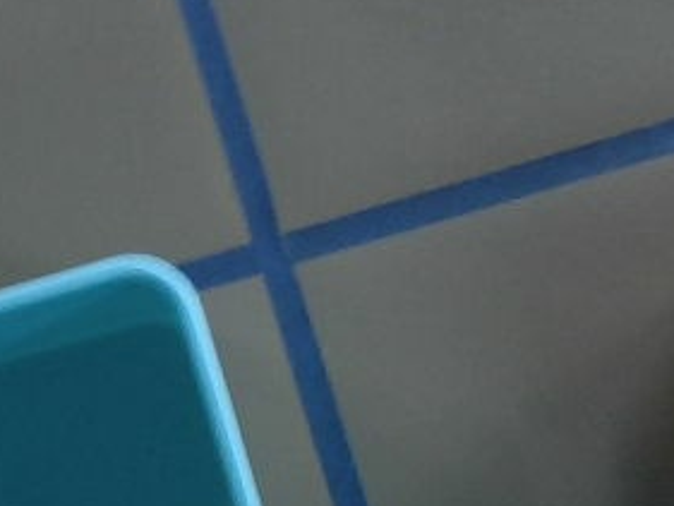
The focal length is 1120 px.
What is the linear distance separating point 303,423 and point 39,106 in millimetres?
124

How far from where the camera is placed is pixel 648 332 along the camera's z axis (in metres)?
0.339

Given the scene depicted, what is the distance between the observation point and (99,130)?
0.333 m

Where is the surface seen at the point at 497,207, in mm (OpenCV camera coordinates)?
(47, -14, 339)

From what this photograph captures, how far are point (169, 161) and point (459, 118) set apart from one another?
0.289 feet

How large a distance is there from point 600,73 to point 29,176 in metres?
0.174

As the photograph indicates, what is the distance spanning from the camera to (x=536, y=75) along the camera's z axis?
0.343 meters

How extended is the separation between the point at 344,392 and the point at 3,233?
0.370ft

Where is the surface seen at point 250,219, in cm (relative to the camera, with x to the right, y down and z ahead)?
(-2.6, -1.0, 33.4)

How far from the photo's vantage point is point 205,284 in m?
0.332

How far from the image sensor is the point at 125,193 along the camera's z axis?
33.2 centimetres

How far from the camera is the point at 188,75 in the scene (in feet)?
1.104

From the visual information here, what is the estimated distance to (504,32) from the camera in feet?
1.128

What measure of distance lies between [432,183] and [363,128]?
2.7 cm

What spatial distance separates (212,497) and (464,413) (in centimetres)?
7.8

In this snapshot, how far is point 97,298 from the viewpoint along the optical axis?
0.832 feet

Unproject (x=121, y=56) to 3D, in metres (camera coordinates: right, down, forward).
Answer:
(-0.066, -0.060, 0.336)

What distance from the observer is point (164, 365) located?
32.8 centimetres
